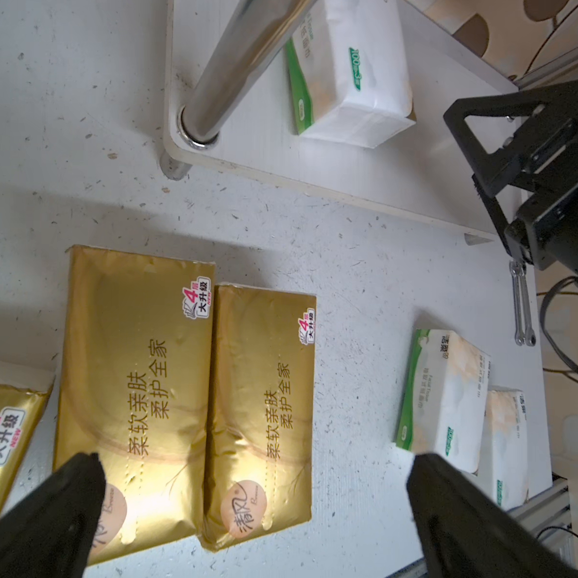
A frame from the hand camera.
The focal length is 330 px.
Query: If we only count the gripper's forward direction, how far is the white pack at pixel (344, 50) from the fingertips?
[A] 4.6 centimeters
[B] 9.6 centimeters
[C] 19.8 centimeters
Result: [C]
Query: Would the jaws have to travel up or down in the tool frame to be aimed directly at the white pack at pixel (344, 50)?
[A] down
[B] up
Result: [B]
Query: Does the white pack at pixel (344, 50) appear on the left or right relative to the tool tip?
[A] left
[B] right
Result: [B]
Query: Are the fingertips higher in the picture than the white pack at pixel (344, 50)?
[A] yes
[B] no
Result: [B]
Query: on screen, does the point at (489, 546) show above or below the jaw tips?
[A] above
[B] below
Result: [B]
